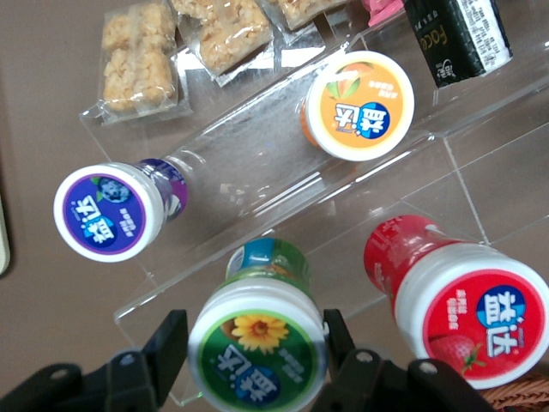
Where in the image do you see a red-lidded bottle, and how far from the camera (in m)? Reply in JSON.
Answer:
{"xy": [467, 313], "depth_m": 0.121}

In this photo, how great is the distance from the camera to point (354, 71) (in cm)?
16.4

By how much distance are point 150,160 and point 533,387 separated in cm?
41.6

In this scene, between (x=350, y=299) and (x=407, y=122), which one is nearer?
(x=407, y=122)

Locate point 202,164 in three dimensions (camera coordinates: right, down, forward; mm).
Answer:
(-77, -43, 336)

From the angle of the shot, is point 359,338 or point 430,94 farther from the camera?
point 359,338

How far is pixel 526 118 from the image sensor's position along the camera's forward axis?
0.328 metres

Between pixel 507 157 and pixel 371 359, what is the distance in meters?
0.327

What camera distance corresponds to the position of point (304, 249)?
1.165 ft

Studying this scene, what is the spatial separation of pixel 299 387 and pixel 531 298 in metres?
0.092

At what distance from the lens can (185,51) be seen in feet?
1.014

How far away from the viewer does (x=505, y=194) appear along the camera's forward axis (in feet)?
1.124

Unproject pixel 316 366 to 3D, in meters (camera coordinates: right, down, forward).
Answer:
(0.015, 0.062, 0.127)

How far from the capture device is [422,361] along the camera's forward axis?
3.95 inches

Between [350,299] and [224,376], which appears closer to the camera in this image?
[224,376]

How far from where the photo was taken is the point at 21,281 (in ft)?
1.204

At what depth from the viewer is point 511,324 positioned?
0.121m

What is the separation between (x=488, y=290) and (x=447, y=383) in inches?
1.80
